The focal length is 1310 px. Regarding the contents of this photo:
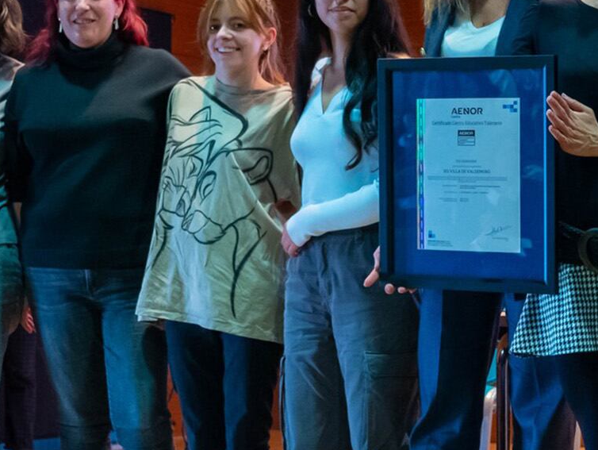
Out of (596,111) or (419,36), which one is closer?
(596,111)

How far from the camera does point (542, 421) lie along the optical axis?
2.47 meters

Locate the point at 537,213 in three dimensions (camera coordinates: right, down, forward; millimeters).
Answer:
(427, -21, 2347)

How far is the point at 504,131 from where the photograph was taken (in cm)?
238

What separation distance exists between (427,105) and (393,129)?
0.28 ft

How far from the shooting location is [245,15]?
3030 millimetres

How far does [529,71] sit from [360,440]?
0.86 metres

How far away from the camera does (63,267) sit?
123 inches

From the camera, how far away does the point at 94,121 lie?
3.14 meters

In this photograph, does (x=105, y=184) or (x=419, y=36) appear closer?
(x=105, y=184)

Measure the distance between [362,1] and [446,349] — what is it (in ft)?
2.53

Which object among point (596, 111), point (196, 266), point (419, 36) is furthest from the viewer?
point (419, 36)

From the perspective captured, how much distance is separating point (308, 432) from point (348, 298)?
1.05ft

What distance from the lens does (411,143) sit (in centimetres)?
251

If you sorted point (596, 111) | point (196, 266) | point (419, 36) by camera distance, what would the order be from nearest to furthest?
point (596, 111)
point (196, 266)
point (419, 36)

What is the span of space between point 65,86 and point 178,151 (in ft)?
1.15

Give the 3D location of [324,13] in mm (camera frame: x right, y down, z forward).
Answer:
(55, -448, 2807)

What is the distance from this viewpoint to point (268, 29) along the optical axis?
3.14m

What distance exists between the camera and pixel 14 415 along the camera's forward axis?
589cm

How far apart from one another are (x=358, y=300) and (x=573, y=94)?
64cm

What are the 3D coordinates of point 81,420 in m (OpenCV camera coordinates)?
(-0.52, 0.47, 3.17)

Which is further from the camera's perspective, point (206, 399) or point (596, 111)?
point (206, 399)

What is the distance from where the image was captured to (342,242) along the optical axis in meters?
2.73
